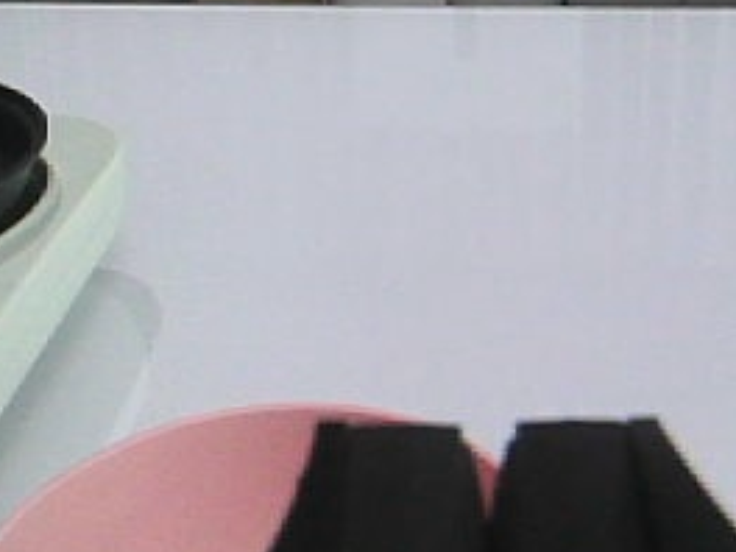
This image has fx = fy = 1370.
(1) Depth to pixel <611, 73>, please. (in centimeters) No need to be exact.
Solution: 84 cm
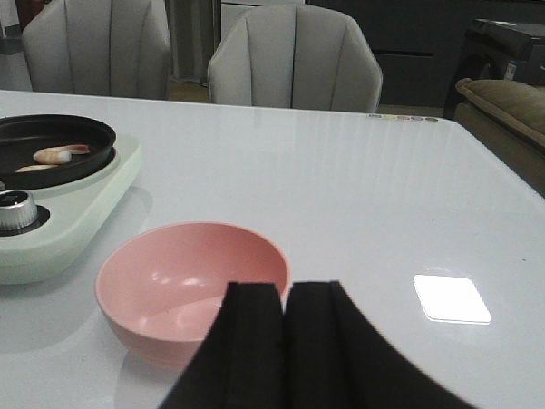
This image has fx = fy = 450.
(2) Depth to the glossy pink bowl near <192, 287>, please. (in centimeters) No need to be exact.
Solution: 37 cm
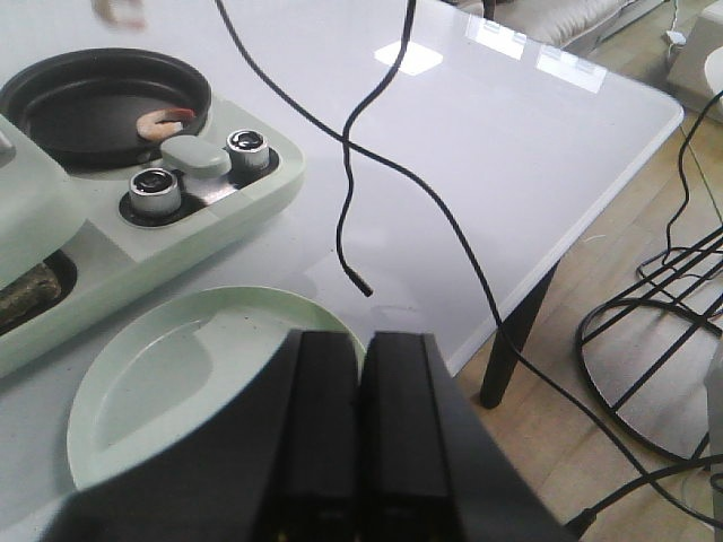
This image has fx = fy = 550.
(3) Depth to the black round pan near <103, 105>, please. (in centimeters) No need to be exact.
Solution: 50 cm
